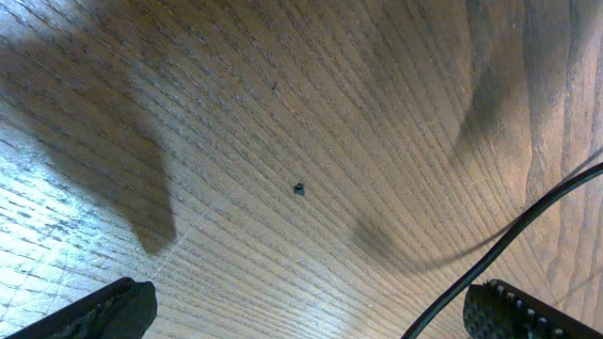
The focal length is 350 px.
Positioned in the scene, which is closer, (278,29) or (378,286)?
(278,29)

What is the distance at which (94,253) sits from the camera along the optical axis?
0.098m

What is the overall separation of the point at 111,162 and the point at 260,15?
0.164 feet

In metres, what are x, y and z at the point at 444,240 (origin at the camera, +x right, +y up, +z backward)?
(0.065, -0.032, -0.154)

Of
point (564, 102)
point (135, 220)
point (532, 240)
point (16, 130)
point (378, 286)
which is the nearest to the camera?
point (16, 130)

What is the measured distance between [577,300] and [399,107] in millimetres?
292

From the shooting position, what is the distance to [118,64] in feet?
0.241

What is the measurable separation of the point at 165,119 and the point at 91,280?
5.8 centimetres

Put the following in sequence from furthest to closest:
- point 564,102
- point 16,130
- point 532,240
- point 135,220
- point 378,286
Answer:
point 532,240 > point 378,286 > point 564,102 > point 135,220 > point 16,130

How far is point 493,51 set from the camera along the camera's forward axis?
10.3 centimetres

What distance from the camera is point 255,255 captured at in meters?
0.120

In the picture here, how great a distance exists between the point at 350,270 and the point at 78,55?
11.8cm

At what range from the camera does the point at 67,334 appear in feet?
0.225

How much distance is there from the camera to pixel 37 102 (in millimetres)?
73

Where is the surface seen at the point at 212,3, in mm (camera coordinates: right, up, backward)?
(-18, 34, -73)

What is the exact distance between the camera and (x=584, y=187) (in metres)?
0.169

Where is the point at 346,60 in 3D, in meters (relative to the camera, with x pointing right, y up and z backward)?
(0.012, 0.028, -0.089)

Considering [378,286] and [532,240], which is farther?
[532,240]

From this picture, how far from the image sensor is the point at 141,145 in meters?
0.085

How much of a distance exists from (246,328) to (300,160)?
0.084m

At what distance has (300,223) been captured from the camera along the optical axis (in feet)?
0.387

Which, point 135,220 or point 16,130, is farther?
point 135,220

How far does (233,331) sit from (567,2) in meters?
0.163
